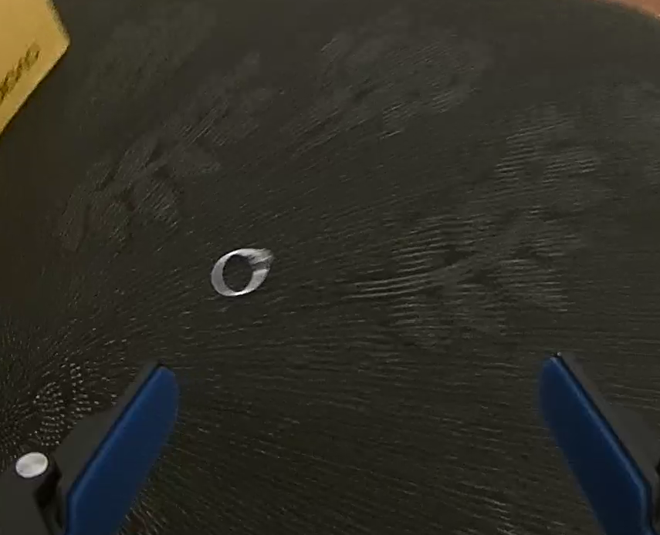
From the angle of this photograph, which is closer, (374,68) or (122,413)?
(122,413)

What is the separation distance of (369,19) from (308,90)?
2.81 inches

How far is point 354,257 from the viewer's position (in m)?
0.180

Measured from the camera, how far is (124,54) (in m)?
0.260

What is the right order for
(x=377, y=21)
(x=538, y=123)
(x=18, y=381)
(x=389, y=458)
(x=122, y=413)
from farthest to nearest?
1. (x=377, y=21)
2. (x=538, y=123)
3. (x=18, y=381)
4. (x=389, y=458)
5. (x=122, y=413)

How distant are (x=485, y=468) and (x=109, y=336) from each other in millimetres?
147

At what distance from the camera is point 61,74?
0.260 meters

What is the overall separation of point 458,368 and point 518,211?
0.072 metres

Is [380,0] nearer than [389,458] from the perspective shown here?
No

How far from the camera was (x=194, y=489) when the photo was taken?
0.475 ft

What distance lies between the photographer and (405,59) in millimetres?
231

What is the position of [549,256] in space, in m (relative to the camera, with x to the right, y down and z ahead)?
(0.086, -0.004, 0.172)

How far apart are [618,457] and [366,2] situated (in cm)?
27.8

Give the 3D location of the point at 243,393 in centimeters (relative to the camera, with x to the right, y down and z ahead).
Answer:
(-3.0, 4.4, 15.9)

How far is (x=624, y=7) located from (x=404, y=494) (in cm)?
34.2

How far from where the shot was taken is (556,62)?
224mm

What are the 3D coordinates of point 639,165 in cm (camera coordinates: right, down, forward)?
(14.8, -4.7, 18.8)

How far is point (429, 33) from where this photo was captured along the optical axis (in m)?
0.241

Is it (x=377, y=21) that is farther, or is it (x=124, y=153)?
(x=377, y=21)

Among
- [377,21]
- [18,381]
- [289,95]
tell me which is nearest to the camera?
[18,381]

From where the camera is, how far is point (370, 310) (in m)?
0.170

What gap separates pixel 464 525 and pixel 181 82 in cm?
24.7

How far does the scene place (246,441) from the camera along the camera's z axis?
5.97 inches
